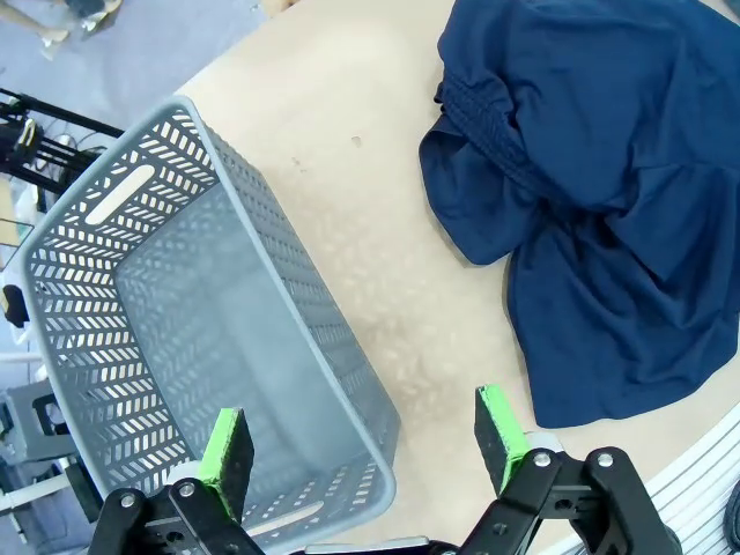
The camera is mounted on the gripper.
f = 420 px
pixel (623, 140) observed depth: 221 mm
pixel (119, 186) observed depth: 296 mm
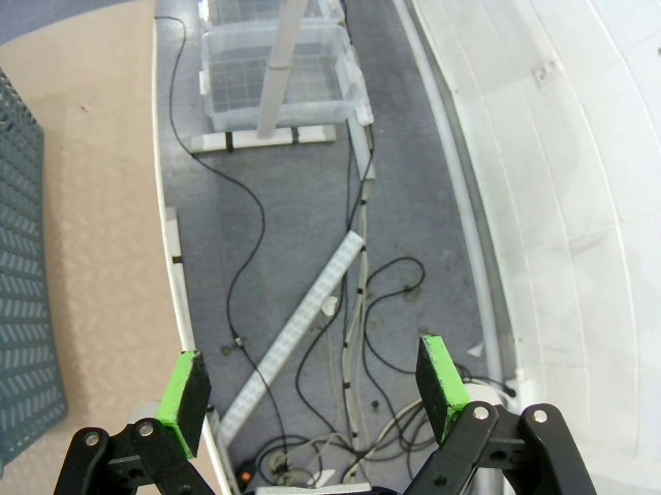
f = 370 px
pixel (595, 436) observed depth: 875 mm
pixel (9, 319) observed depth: 186 mm
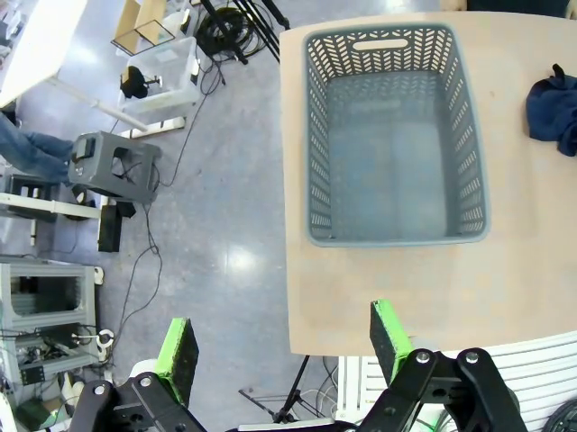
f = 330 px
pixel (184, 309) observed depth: 1579 mm
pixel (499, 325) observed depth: 412 mm
